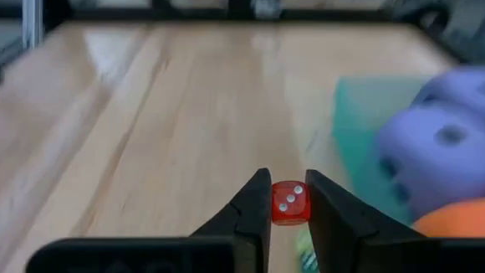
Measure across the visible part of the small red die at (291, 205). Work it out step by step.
True span ~ 1.6 cm
Edge pixels: (291, 181), (291, 224)
Span in the image = 224 - 181 = 43 px
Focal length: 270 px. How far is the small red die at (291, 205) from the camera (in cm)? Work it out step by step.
Depth = focal length * true span / span in the image = 270 * 1.6 / 43 = 10.0 cm
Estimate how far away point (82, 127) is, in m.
0.312
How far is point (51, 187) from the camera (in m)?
0.250
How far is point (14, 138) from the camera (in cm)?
29.5
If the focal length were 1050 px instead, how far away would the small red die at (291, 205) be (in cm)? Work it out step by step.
Depth = focal length * true span / span in the image = 1050 * 1.6 / 43 = 39.1 cm
